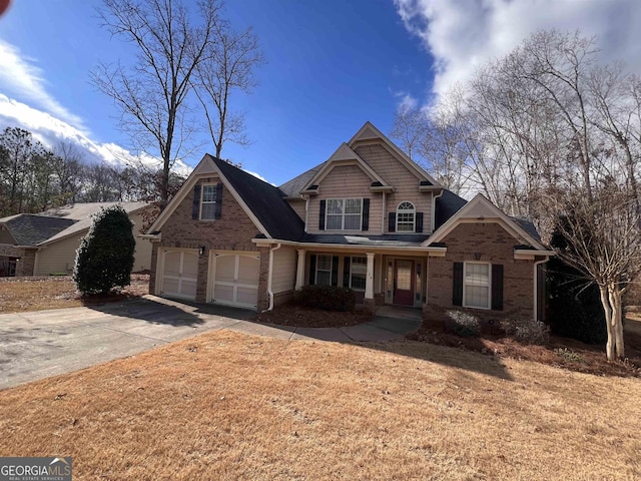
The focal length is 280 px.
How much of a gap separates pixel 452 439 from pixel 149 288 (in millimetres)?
13881

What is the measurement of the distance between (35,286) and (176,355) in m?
13.9

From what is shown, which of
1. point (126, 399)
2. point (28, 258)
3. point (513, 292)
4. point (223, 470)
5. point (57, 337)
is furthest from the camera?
point (28, 258)

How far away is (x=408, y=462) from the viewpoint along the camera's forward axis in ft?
10.6

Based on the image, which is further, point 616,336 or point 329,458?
point 616,336

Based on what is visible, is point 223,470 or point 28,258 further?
point 28,258

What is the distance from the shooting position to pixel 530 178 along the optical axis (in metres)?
19.4

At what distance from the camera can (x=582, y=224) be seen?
27.8 feet

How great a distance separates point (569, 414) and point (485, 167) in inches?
907

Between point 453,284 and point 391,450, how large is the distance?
8.22 metres

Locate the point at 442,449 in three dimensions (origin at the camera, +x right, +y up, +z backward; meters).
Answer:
(1.50, -2.58, -3.49)

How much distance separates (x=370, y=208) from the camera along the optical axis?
13.2m

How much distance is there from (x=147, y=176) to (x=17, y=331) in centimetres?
1452

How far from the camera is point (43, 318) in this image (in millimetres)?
8695

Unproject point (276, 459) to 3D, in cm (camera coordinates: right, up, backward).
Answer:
(-49, -245, -316)

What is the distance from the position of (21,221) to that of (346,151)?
27627 mm

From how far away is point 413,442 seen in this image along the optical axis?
141 inches

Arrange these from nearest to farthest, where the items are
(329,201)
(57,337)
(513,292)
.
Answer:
(57,337), (513,292), (329,201)

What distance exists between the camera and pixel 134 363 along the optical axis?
5605 mm

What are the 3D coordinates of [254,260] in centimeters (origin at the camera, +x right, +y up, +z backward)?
(-277, -83, -1194)

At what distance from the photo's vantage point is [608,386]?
6059 mm

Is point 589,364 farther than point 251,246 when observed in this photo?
No

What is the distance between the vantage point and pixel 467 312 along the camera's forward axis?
10.2 metres
